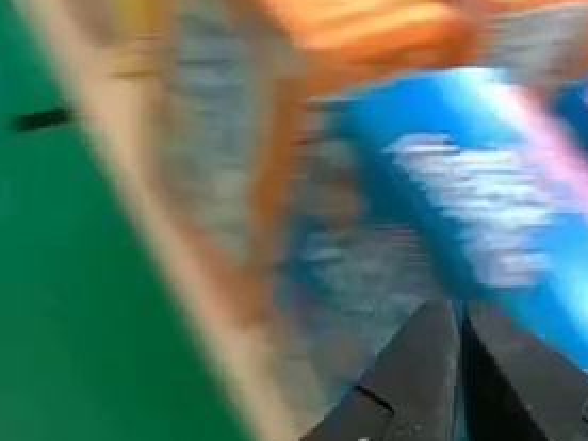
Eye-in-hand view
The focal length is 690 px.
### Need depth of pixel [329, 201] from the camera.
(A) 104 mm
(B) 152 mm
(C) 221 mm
(B)

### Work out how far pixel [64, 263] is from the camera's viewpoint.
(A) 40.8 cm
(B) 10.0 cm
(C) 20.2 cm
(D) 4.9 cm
(A)

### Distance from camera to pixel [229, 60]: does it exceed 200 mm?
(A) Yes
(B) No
(B)

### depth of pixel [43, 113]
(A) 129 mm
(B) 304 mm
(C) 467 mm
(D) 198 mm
(C)

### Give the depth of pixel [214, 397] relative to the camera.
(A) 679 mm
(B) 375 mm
(B)

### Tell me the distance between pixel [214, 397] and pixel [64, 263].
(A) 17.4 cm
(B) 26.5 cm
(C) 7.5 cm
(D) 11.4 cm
(D)

